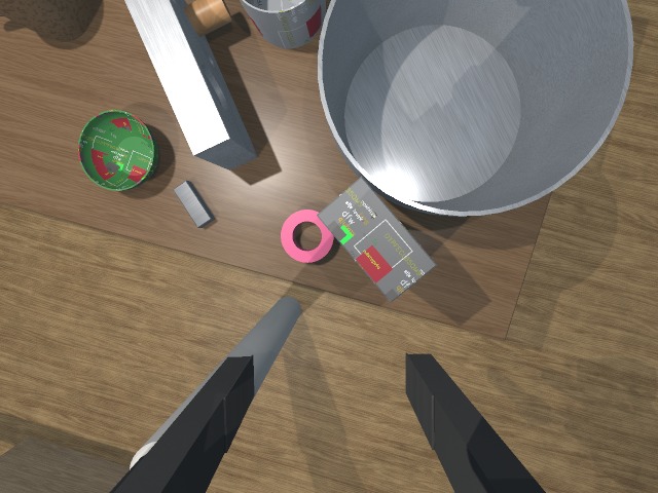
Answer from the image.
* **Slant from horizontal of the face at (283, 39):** 86 deg
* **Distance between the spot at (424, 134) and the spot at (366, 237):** 22.0cm
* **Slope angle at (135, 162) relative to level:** 0 deg
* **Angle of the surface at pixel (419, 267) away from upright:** 90 deg
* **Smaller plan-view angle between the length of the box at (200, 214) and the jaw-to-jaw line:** 58 deg
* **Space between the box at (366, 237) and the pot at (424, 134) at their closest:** 0.8cm
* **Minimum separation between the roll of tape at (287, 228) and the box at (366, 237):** 0.5cm
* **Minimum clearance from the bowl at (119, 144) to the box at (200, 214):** 2.5cm
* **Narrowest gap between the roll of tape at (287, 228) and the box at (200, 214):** 8.1cm
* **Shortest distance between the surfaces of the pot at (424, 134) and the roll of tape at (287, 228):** 5.6cm
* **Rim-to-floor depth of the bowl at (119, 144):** 3.1cm
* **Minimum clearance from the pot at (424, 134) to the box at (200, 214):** 16.3cm
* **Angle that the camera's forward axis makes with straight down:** 6 deg
